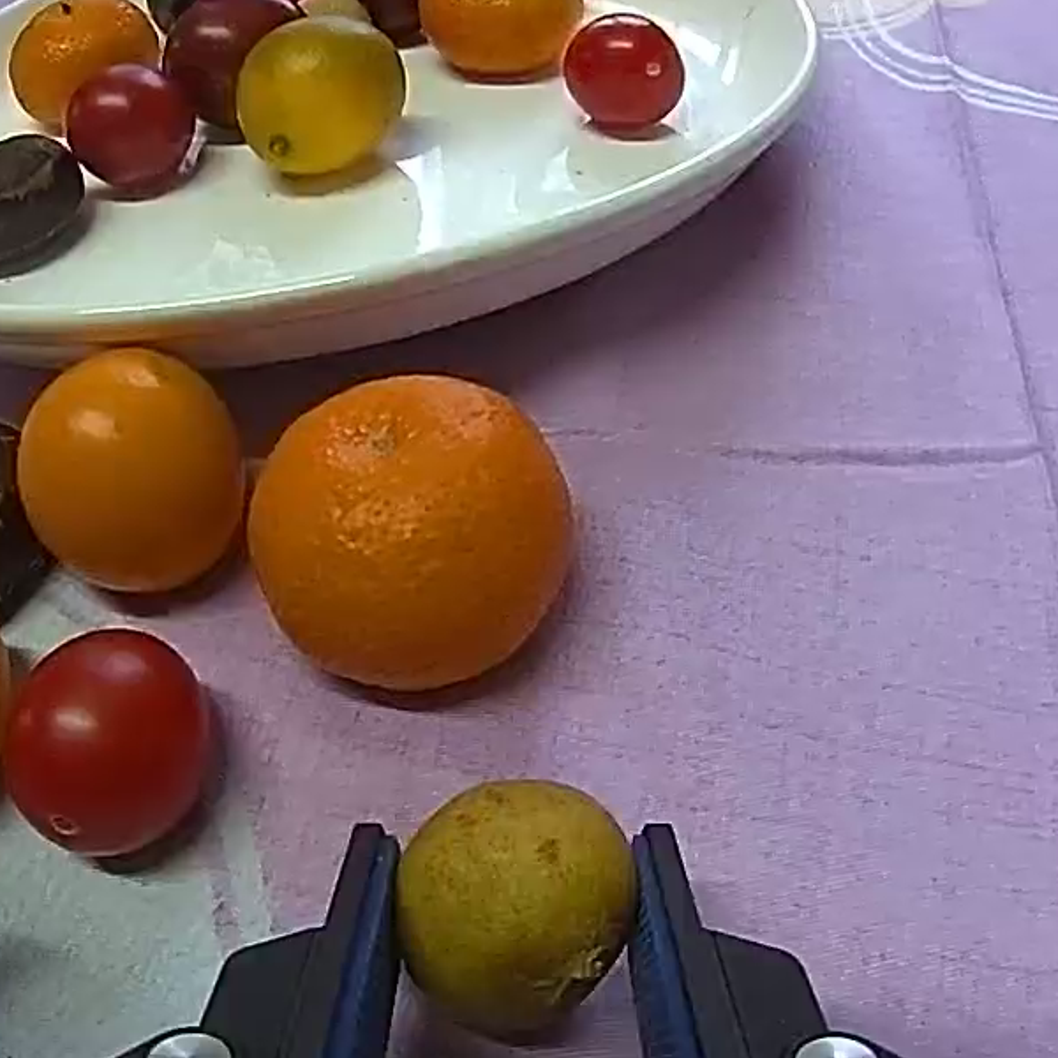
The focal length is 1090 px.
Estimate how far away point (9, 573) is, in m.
0.170
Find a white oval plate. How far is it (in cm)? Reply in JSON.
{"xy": [510, 249], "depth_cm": 16.7}
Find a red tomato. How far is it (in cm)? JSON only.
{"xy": [103, 736], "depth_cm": 13.4}
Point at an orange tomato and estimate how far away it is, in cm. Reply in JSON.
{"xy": [127, 469], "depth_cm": 15.6}
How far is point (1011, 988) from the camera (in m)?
0.123
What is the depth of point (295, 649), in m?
0.167
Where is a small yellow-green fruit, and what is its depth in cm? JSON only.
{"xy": [514, 903], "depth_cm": 10.6}
